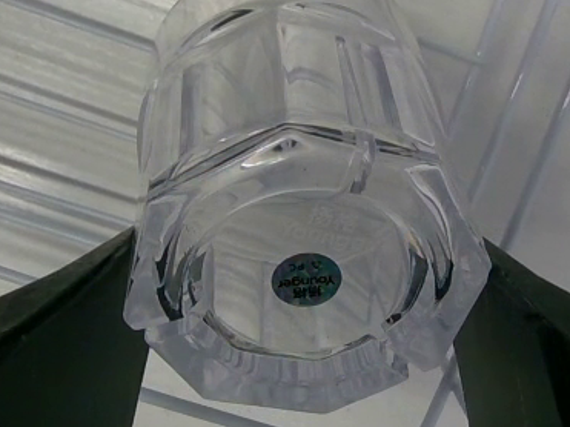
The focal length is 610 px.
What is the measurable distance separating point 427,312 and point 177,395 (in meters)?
0.168

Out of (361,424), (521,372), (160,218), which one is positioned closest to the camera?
(521,372)

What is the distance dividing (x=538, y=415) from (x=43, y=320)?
0.072m

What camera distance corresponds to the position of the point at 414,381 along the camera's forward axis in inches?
9.99

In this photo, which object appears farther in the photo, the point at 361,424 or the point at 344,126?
the point at 361,424

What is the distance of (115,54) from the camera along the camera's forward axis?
22.2 centimetres

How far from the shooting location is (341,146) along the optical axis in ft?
0.332

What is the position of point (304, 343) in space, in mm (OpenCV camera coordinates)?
(4, 26, 123)

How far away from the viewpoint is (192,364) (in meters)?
0.120

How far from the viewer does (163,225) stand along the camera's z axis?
11.2 cm

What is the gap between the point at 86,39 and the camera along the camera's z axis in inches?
8.70

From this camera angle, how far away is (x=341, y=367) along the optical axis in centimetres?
12.4

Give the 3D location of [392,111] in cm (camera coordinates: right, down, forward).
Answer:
(2.0, -1.9, 11.0)

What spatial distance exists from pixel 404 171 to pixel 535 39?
13.8cm

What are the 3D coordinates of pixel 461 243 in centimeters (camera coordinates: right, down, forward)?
(3.4, 0.6, 11.5)

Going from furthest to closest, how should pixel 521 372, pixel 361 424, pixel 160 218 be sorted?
pixel 361 424 → pixel 160 218 → pixel 521 372

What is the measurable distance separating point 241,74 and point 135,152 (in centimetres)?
12.5

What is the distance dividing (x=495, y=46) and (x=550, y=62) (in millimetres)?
22

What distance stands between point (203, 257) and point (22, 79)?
15.0 centimetres

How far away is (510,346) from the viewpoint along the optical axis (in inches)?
3.78

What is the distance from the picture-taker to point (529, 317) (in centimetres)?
8.8

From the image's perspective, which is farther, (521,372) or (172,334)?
(172,334)

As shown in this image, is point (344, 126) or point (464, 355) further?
point (464, 355)
